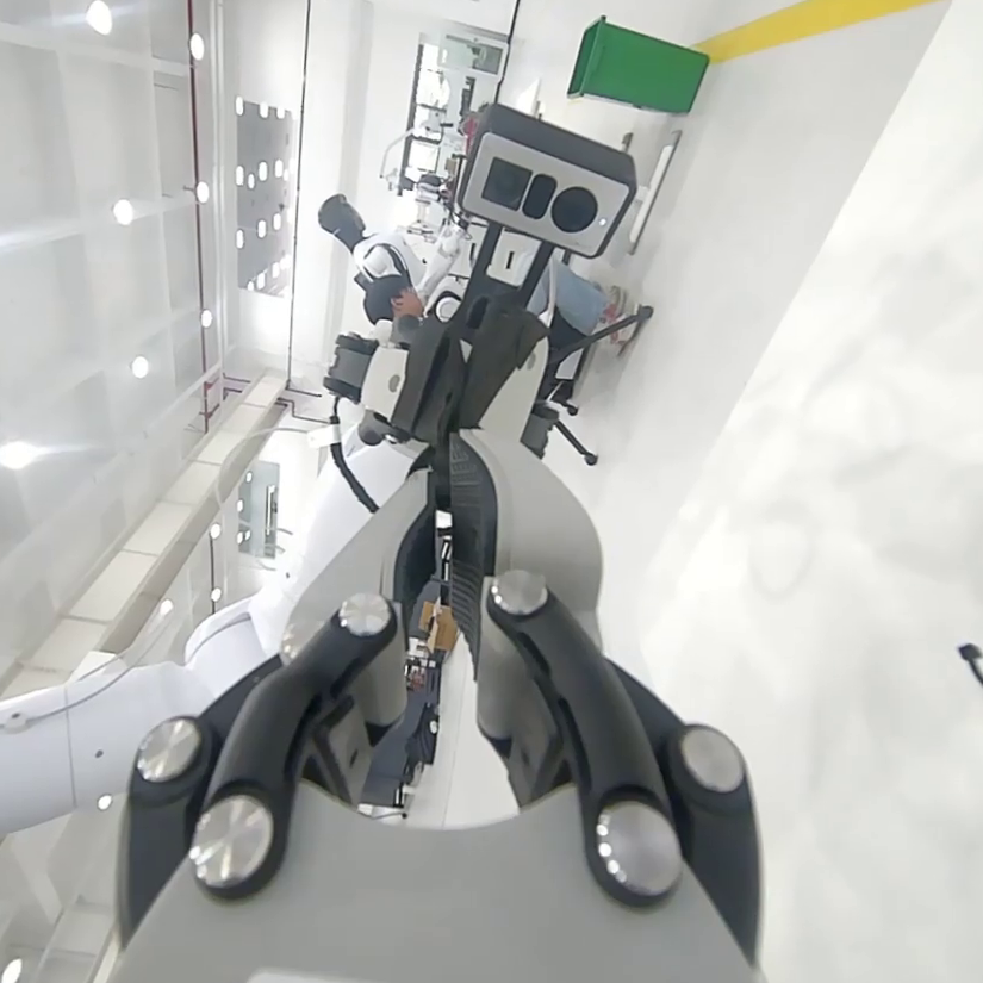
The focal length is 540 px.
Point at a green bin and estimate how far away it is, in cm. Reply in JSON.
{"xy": [639, 70], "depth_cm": 203.8}
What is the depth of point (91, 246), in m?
4.919
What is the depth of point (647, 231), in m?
2.332
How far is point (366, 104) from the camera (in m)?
6.621
